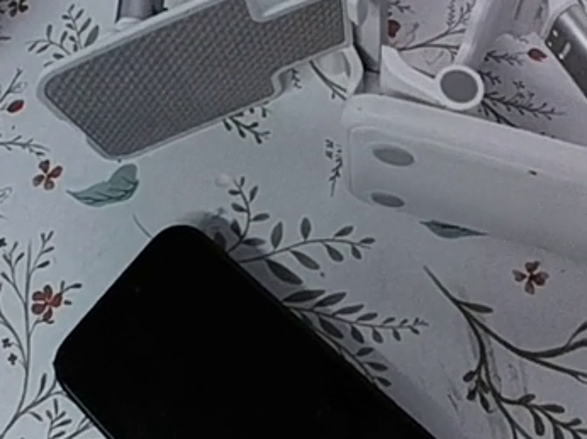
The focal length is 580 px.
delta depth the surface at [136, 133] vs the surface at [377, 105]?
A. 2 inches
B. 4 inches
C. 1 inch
A.

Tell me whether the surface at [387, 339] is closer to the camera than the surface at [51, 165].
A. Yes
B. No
A.

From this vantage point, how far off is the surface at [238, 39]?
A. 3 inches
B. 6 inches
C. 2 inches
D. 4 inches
B.

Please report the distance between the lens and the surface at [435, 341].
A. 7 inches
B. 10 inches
A.

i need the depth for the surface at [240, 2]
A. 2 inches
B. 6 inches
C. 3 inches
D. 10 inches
B.

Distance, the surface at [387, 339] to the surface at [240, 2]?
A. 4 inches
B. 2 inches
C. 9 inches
A.

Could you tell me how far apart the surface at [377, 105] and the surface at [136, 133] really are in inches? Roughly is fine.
4 inches

